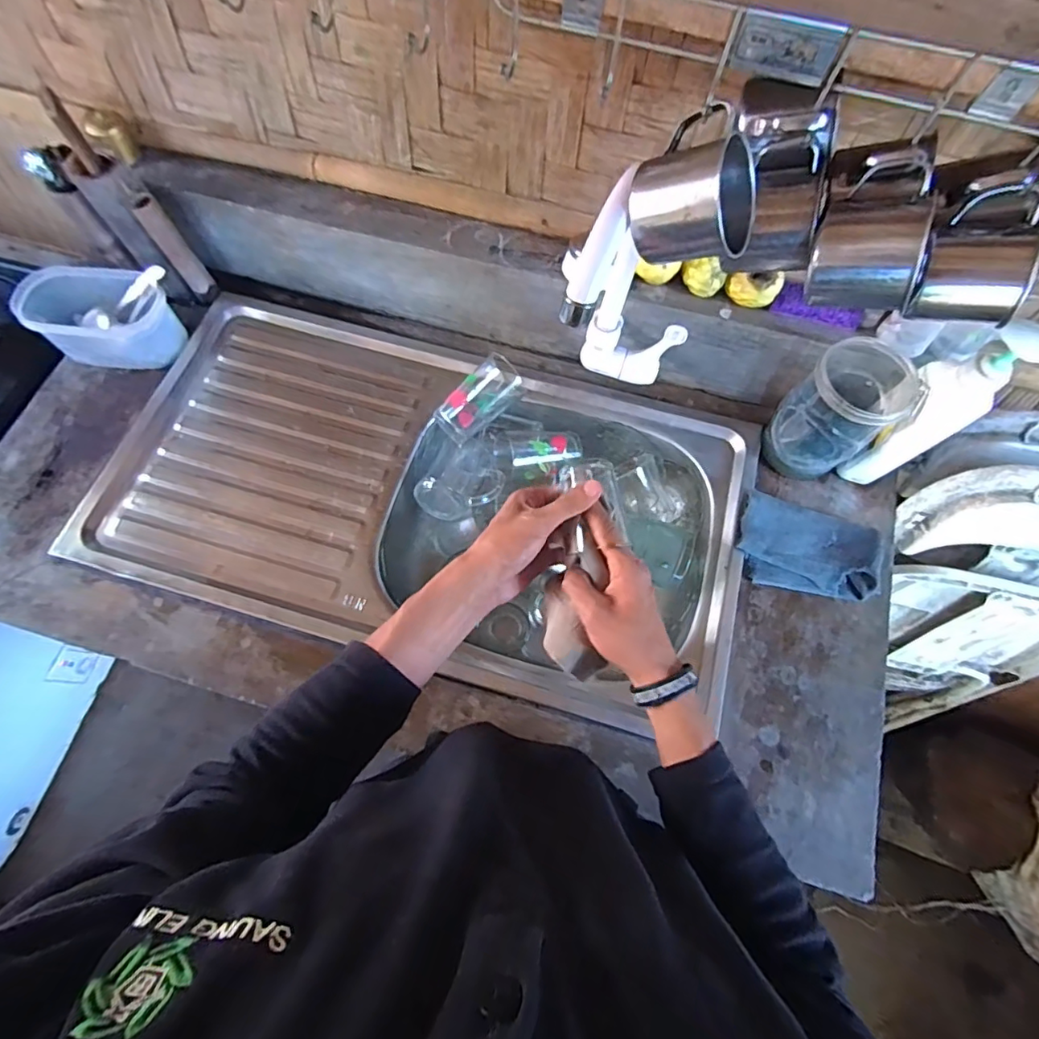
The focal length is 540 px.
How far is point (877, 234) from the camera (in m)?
0.33
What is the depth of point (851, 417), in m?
0.57
